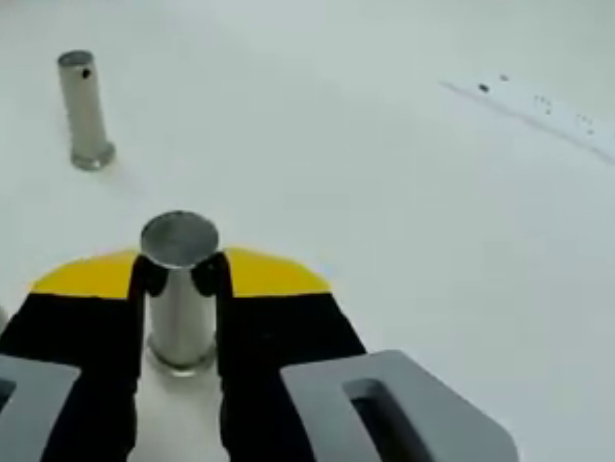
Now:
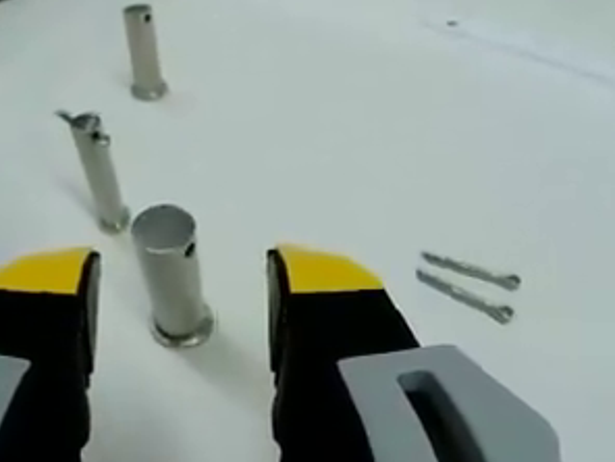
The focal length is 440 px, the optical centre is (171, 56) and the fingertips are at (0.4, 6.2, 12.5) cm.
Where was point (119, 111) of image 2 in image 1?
[51, 180]
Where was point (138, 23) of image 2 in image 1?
[75, 79]
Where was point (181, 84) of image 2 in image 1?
[134, 144]
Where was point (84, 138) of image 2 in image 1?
out of view
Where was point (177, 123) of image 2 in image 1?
[120, 198]
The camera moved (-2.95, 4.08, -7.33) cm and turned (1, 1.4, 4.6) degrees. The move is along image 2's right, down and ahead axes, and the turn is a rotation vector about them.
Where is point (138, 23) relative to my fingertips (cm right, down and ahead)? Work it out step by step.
In image 1: (75, 79)
Lens distortion: small
Corrected for the turn = (75, 79) rotated by (-1, -1.4, -4.6) degrees = (66, 95)
Shift in x = 66 - 138 = -72 px
Pixels from centre = 66 - 171 = -105 px
Depth = (focal length · move right - pixels from centre · move ahead) / shift = (440 · (-2.95) - (-105) · (-7.33)) / (-72) = (-1298 - 769.65) / (-72) = -2067.65 / (-72) = 28.7 cm
Right of the camera = (x - centre x) · depth / focal length = (138 - 171) · 28.7 / 440 = -2.2 cm
Down from the camera = (y - centre y) · depth / focal length = (23 - 56) · 28.7 / 440 = -2.2 cm
From the fingertips = (right, down, depth) - fingertips = (-2.2, -2.2, 28.7) - (0.4, 6.2, 12.5) = (-2.6, -8.4, 16.2) cm
Between the fingers? no
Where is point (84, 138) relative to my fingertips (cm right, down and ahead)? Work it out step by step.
In image 1: out of view, so can't triangulate
Estimated depth ≈ 17.7 cm
Right of the camera = (x - centre x) · depth / focal length = (84 - 171) · 17.7 / 440 = -3.5 cm
Down from the camera = (y - centre y) · depth / focal length = (138 - 56) · 17.7 / 440 = 3.3 cm
From the fingertips = (right, down, depth) - fingertips = (-3.5, 3.3, 17.7) - (0.4, 6.2, 12.5) = (-3.9, -2.9, 5.2) cm
Between the fingers? no
